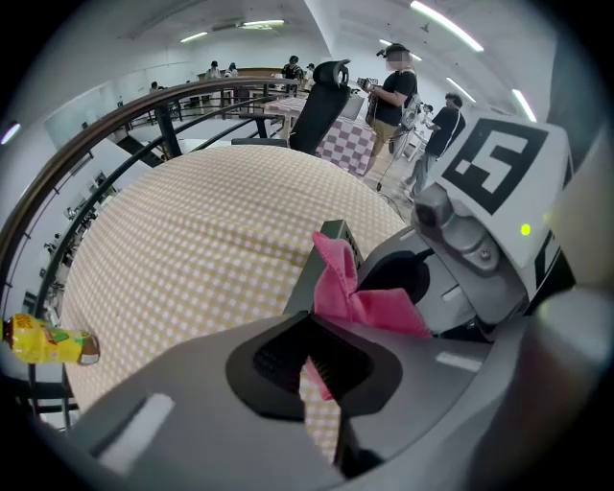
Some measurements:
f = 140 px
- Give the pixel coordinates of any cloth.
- (342, 288)
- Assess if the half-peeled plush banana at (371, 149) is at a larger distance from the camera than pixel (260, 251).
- I can't answer that: there isn't a half-peeled plush banana in the photo.
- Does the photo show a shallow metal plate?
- no
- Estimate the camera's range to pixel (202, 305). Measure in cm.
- ~17.6 cm
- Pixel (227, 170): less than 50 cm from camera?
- yes
